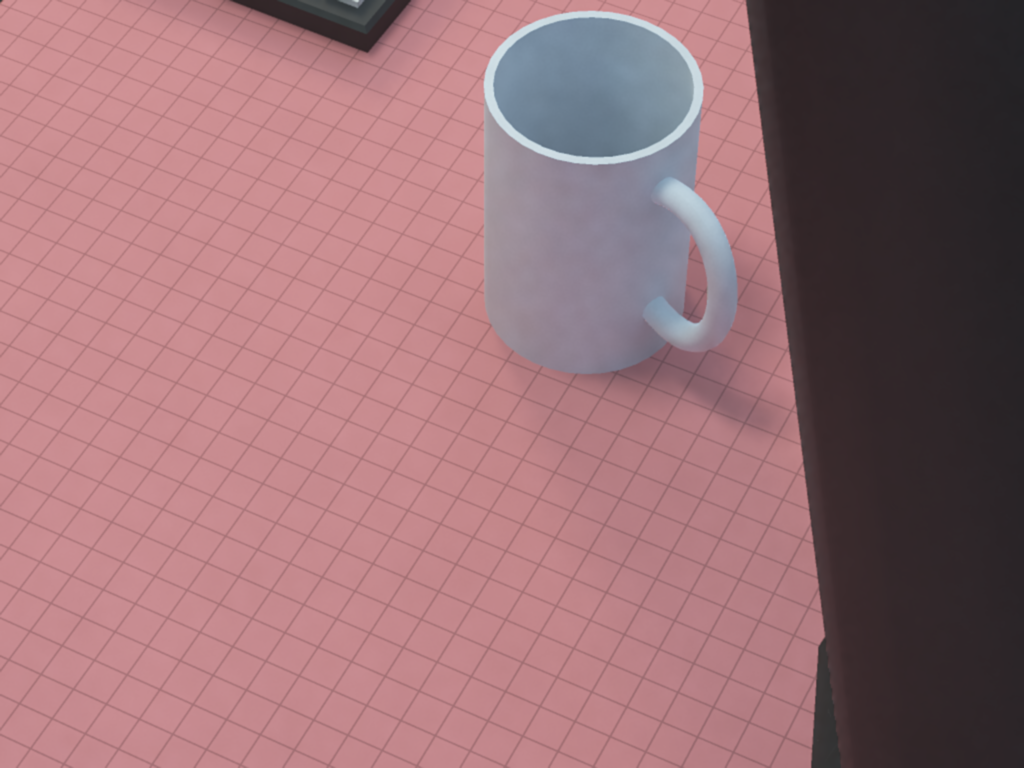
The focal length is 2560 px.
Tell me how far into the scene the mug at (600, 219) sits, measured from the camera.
33.1 inches.

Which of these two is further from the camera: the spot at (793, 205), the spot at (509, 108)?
The spot at (509, 108).

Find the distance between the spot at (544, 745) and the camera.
31.7 inches.

